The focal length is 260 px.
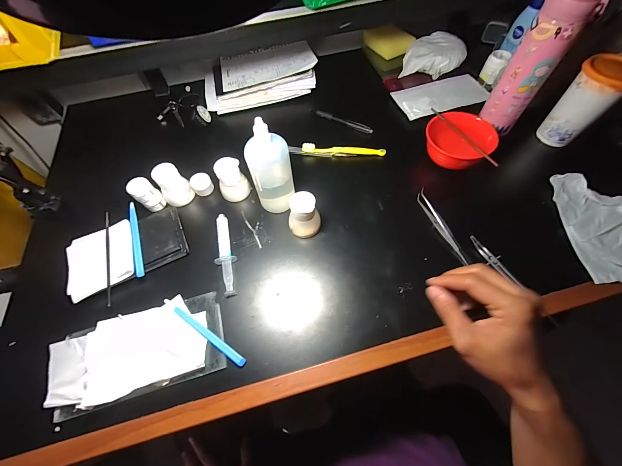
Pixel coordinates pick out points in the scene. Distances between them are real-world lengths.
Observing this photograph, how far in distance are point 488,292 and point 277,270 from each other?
10.29 inches

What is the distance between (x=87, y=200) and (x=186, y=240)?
0.26m

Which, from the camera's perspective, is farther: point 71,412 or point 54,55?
point 54,55

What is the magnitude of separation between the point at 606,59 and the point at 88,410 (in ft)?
2.81

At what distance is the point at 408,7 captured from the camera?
681 mm

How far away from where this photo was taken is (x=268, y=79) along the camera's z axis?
55.9cm

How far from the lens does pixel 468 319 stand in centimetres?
27.2

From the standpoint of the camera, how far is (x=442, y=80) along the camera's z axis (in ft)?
1.92

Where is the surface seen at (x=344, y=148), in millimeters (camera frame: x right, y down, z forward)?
(63, -160, 493)

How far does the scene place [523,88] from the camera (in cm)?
42.0

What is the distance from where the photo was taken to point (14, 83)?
479mm

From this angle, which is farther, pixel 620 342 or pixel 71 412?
pixel 620 342

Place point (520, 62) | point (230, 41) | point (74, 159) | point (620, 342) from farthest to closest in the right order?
point (620, 342) > point (230, 41) > point (74, 159) > point (520, 62)

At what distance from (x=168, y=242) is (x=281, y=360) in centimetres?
24.1

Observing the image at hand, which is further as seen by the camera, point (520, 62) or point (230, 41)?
point (230, 41)

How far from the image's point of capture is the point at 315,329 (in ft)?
1.16

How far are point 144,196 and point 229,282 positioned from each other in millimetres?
204

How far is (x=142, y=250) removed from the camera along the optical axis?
0.40 metres

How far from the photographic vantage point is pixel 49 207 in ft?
1.52

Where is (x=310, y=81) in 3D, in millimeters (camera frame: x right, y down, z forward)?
(-1, -328, 567)

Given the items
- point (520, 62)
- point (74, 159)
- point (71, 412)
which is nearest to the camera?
point (71, 412)

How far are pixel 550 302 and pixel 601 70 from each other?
348 mm

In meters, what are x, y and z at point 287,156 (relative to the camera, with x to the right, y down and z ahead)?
(-0.033, -0.109, 0.370)
